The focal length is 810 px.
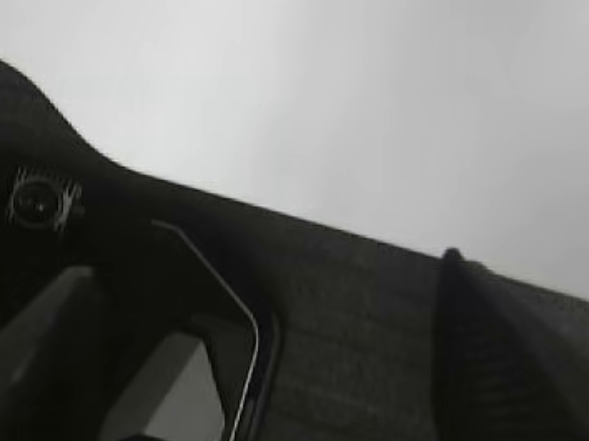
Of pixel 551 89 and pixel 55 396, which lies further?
pixel 551 89

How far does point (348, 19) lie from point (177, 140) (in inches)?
2.87

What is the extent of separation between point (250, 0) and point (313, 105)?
0.140 ft

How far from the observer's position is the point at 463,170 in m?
0.280

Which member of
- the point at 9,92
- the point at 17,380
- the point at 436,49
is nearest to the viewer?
the point at 17,380

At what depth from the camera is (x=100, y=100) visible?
281 mm

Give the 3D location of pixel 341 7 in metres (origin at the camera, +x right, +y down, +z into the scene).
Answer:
(0.016, -0.073, 0.277)

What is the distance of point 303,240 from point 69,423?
0.926 meters

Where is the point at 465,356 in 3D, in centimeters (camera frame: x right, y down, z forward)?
(2.2, 1.7, 10.8)

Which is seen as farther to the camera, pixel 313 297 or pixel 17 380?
pixel 313 297

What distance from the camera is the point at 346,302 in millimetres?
1036

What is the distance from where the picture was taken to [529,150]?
10.99 inches

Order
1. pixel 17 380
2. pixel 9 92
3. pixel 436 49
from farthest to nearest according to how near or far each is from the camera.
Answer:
pixel 9 92 → pixel 436 49 → pixel 17 380

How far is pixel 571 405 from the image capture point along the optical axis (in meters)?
0.084

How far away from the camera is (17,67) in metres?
0.281

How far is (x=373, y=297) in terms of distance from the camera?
1.035 m

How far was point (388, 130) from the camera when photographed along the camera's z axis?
28.0 centimetres

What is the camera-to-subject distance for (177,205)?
3.350ft

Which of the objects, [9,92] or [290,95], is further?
[9,92]

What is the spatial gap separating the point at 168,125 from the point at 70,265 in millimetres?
689

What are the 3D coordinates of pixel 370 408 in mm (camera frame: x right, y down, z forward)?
(94, 234, 1055)

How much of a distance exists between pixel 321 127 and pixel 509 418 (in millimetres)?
195

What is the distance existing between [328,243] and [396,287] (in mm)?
100
